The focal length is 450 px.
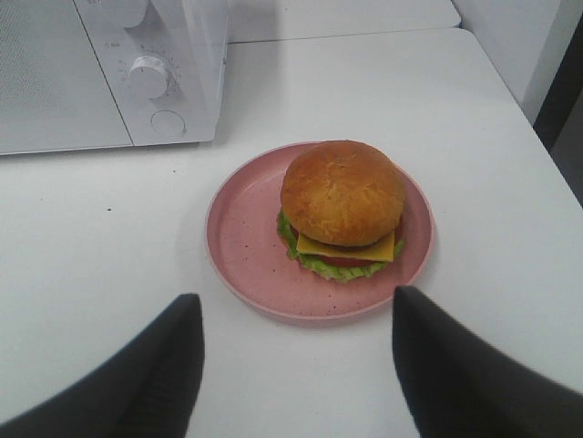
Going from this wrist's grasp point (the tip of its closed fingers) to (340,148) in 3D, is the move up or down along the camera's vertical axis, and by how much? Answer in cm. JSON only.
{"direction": "up", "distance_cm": 7.5}

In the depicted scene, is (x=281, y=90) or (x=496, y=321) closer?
(x=496, y=321)

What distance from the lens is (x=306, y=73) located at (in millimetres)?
627

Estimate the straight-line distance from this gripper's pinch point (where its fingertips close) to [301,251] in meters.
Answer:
0.251

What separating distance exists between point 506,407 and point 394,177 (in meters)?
0.302

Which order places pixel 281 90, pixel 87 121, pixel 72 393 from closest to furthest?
pixel 72 393
pixel 87 121
pixel 281 90

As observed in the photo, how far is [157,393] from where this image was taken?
8.4 centimetres

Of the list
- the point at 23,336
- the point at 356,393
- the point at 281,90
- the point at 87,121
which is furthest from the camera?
the point at 281,90

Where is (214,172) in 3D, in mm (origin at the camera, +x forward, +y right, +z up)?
(507, -86, 33)

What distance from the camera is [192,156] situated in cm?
52.5

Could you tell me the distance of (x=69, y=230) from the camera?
1.522 ft

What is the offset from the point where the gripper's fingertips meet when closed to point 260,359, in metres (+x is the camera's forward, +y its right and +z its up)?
(0.247, -0.026, -0.094)

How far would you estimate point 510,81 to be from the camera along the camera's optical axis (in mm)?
574

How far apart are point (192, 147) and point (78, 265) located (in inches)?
7.10

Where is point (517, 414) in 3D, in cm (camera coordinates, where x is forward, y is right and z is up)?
(6.3, 3.1, -2.9)

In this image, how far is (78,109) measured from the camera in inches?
18.58

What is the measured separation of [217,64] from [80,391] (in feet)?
1.713

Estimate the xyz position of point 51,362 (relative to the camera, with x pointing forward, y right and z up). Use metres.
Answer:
(0.380, -0.198, -0.132)

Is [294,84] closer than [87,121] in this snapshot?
No

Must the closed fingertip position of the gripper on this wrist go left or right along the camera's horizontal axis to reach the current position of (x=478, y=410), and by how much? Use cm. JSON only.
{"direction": "right", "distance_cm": 2.8}

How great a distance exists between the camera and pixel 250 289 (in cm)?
39.6

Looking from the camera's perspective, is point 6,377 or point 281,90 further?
point 281,90

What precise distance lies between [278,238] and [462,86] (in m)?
0.335

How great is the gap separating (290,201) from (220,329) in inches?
4.95

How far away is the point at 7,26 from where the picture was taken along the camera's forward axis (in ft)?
1.320

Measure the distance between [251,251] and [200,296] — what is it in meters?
0.060

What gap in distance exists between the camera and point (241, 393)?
13.80 inches
